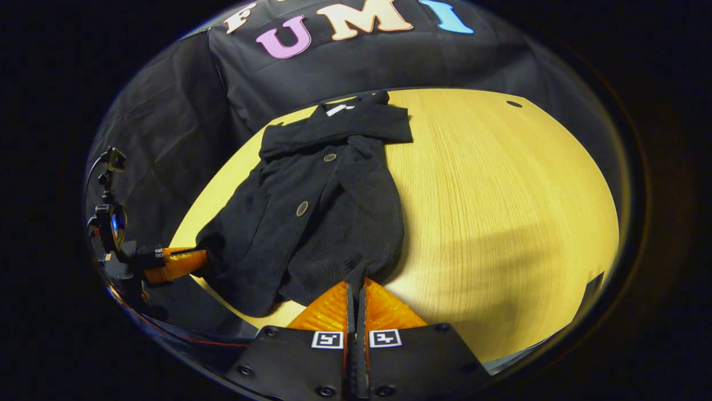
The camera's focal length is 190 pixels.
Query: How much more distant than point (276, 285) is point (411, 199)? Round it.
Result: 4 cm.
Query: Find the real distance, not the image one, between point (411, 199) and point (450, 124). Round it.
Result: 22 cm.
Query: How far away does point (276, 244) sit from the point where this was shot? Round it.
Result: 19 cm.
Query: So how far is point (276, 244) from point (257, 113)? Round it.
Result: 94 cm.
